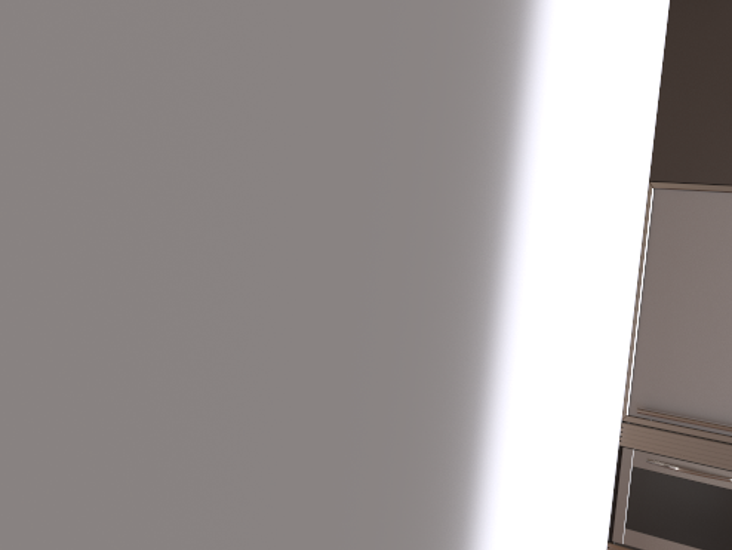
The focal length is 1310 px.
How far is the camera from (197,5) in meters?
0.57

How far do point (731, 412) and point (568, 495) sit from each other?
3177 mm

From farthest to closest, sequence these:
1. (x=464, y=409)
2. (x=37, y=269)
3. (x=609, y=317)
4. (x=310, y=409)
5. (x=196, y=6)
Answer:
(x=609, y=317) → (x=464, y=409) → (x=310, y=409) → (x=196, y=6) → (x=37, y=269)

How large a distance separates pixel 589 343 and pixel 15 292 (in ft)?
1.33

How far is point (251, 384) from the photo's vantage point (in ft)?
1.99

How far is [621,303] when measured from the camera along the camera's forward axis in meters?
0.84

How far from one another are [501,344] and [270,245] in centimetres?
17

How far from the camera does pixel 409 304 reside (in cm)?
67

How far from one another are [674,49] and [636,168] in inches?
133

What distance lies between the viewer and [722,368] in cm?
387

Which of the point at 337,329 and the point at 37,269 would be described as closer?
the point at 37,269

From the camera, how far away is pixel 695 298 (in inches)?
156

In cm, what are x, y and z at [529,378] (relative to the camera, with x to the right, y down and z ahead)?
(9, 6, 74)

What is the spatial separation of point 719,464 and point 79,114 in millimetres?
3563

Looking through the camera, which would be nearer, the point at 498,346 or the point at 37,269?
the point at 37,269

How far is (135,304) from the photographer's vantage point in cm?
56

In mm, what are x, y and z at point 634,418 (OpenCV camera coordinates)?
(847, 453, 4084)

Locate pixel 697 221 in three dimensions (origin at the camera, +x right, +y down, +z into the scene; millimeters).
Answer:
(1016, -164, 3971)

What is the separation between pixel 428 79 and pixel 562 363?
0.20 m

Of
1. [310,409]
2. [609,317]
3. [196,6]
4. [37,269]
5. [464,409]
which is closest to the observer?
[37,269]

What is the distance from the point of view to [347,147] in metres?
0.63

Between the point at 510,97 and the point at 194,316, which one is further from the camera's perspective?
the point at 510,97

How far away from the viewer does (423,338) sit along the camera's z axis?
2.23 ft
